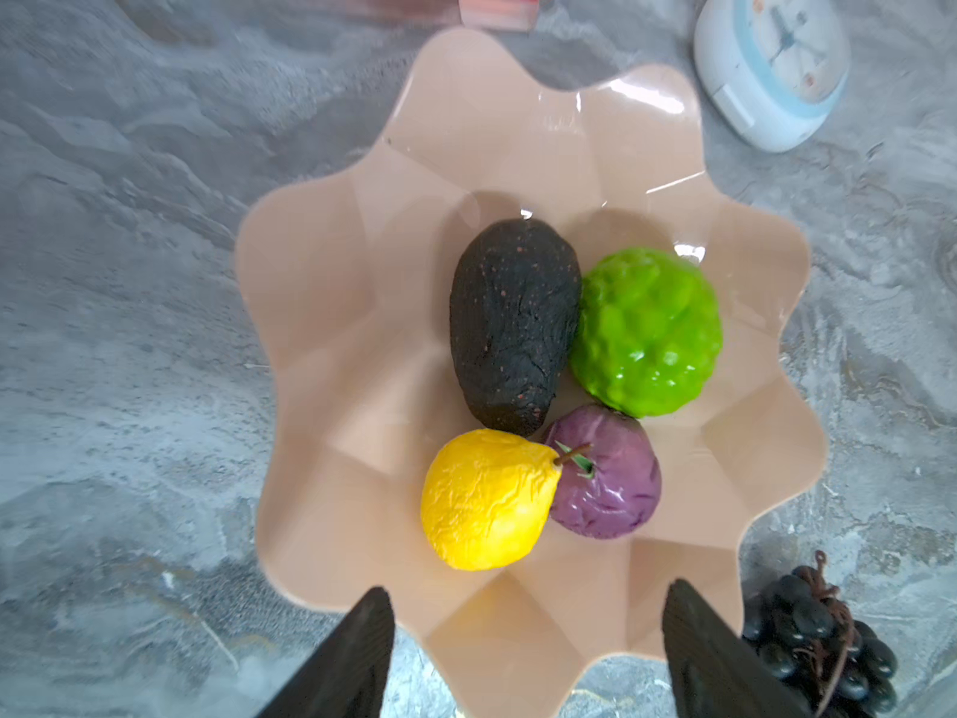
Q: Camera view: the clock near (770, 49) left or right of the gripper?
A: Right.
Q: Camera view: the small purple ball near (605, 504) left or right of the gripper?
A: Right.
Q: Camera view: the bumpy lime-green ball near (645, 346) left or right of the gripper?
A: Right.
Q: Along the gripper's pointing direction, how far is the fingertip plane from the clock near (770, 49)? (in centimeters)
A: 24.4cm.
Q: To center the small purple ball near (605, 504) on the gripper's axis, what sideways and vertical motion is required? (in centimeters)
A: Right by 3.4cm and down by 3.2cm.
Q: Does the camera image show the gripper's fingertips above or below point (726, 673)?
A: Above.
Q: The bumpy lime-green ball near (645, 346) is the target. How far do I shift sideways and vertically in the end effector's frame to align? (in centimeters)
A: Right by 4.9cm and up by 2.4cm.
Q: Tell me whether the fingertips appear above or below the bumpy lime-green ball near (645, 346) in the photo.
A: Below.
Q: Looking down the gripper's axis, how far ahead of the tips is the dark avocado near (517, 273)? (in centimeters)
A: 9.6cm.
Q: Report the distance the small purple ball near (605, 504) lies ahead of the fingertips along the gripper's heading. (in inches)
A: 2.6in.
